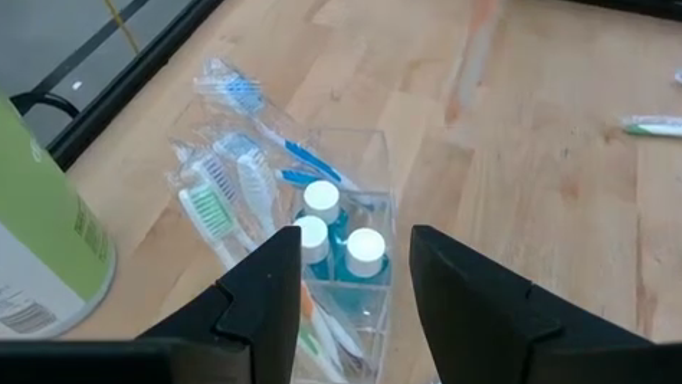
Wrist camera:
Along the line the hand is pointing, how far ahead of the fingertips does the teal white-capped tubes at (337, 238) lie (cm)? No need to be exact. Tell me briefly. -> Something like 16 cm.
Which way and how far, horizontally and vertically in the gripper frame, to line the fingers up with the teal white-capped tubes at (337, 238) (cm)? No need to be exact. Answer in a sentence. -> Go 1 cm right and 9 cm down.
